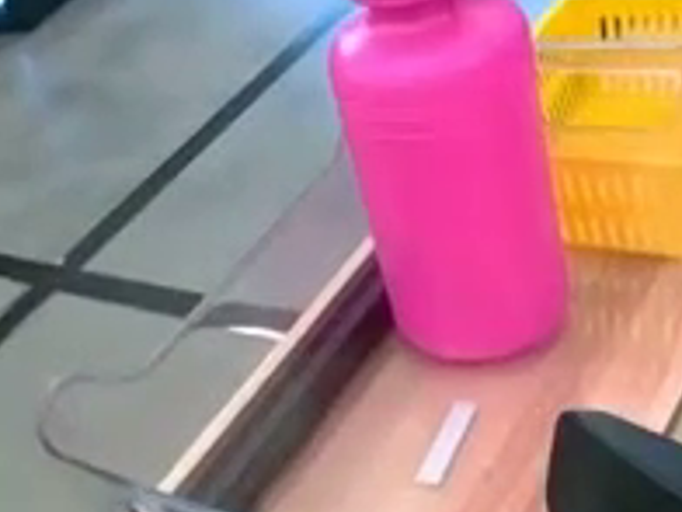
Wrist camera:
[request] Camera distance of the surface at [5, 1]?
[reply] 3.55 metres
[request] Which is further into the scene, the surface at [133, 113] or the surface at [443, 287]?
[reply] the surface at [133, 113]
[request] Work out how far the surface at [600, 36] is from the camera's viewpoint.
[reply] 0.62 metres
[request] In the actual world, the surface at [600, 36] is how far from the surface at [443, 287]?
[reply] 0.24 metres
